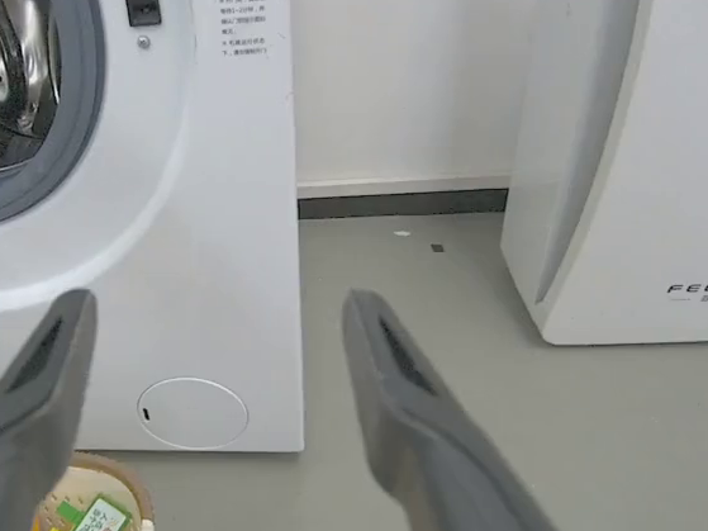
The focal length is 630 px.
Is the surface at <549, 55> farther from the camera than the surface at <247, 265>, or is it the other way around? Tell me briefly.
My answer is the surface at <549, 55>.
Is the surface at <495, 230> farther from the camera than the surface at <219, 393>, or is it the other way around? Tell me briefly.
My answer is the surface at <495, 230>.
Is the surface at <134, 418> farther from the camera than the surface at <122, 279>, or is it the other way around? Tell me briefly.
My answer is the surface at <134, 418>.
What's the depth to the surface at <164, 44>? Tell me briefly.
Maybe 411 mm.
how far is it the surface at <164, 44> to the surface at <495, 230>
Tell me briefly.
Best guess: 736 mm.
Can you estimate how far the surface at <122, 279> is from the surface at <549, 55>? Tell me briefly.
Estimated: 526 mm.
